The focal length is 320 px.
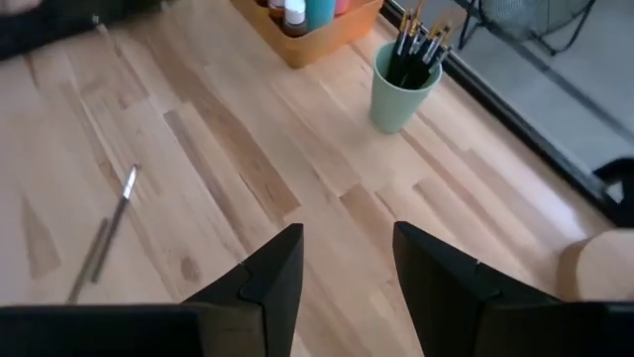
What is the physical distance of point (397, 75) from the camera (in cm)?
41.6

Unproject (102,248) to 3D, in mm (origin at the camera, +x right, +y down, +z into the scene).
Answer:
(-261, 83, 377)

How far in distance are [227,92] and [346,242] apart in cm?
28.5

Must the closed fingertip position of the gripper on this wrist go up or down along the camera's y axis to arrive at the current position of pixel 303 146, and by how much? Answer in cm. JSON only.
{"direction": "up", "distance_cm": 6.4}

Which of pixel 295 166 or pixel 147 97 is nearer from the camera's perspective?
pixel 295 166

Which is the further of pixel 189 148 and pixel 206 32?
pixel 206 32

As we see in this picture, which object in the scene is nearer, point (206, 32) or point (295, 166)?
point (295, 166)

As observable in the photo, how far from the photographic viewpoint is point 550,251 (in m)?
0.403

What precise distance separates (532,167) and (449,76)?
18.7 centimetres

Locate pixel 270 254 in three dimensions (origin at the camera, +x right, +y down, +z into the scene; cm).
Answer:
(-1.3, 1.8, 7.8)

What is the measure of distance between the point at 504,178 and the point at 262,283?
464mm

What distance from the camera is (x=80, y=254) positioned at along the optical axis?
1.224 feet

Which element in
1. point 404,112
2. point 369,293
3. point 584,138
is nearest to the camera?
point 369,293

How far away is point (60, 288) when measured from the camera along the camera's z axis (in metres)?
0.356

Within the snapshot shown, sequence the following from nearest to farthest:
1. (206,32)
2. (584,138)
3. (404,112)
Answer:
(404,112), (206,32), (584,138)

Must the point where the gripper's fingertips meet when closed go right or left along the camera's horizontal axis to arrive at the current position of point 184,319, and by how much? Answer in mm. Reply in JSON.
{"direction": "left", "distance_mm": 25}

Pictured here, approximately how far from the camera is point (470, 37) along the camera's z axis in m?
1.742

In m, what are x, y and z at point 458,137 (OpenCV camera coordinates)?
(0.200, -0.061, 0.470)

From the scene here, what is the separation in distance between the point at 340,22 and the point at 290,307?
0.478 m

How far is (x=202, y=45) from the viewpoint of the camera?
1.708ft

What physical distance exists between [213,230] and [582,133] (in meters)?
1.829

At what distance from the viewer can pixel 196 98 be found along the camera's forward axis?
0.476m

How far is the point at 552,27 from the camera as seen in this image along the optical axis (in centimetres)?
156.8

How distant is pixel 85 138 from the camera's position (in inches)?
17.27

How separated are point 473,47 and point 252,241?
5.899ft

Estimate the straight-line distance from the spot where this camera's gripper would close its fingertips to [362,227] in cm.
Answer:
30.2

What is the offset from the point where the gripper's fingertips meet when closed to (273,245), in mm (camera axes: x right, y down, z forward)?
(-23, -1, -25)
